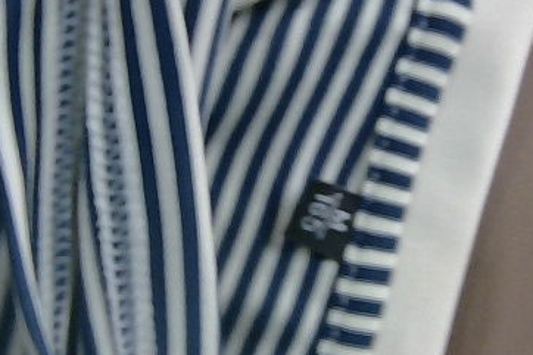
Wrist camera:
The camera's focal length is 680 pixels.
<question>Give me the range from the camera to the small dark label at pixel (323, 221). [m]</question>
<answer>0.139 meters</answer>
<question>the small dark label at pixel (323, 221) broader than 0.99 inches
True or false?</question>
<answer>False</answer>
